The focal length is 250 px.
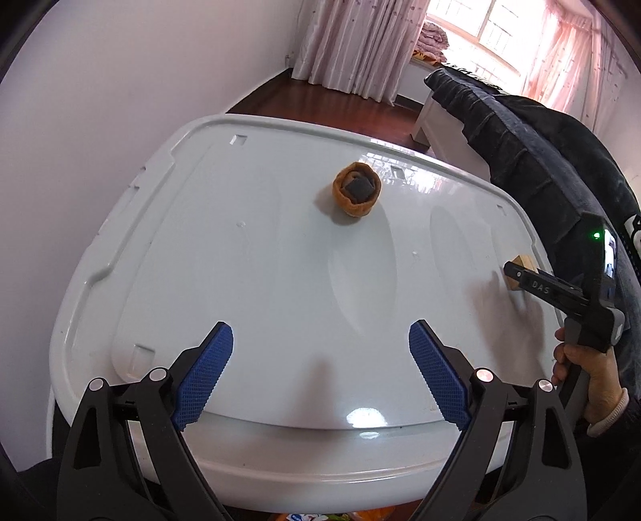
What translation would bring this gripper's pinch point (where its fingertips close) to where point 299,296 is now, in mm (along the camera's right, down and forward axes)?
(-18, -6, 62)

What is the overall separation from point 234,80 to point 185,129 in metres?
0.834

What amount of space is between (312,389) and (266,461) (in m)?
0.062

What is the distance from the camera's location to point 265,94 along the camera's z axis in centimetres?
123.3

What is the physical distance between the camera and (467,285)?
0.240m

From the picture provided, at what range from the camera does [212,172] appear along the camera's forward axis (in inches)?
9.90

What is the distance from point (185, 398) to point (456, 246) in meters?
0.302

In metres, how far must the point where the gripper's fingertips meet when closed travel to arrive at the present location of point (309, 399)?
0.063

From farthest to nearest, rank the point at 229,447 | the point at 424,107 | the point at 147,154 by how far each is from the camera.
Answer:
the point at 424,107
the point at 147,154
the point at 229,447

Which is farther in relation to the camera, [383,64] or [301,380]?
[383,64]

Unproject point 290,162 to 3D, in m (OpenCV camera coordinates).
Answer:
(-0.040, -0.121, 0.288)

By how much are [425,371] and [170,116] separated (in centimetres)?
81.7

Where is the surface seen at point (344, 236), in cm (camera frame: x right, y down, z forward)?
(2.1, -2.3, 23.8)

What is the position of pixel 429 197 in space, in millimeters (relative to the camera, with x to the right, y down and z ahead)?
(148, -87, 313)

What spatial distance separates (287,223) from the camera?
0.231m

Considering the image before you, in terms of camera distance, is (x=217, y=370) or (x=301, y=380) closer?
(x=217, y=370)

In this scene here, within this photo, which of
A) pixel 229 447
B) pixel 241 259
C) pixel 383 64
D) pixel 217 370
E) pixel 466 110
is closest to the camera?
pixel 217 370

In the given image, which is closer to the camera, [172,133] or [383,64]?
[172,133]

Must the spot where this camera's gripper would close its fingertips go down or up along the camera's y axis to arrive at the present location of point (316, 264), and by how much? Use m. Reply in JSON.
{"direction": "up", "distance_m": 0.031}

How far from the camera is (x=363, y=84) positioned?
151.4cm

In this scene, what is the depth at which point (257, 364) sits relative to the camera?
0.155 m

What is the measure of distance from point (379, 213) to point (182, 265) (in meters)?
0.208

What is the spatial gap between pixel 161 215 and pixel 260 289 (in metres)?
0.131

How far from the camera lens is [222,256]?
196mm

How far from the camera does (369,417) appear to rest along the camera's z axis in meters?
0.146

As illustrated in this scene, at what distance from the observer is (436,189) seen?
1.088 feet

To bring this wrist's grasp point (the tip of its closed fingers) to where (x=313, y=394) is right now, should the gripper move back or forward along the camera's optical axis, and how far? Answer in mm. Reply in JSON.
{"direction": "forward", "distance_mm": 20}
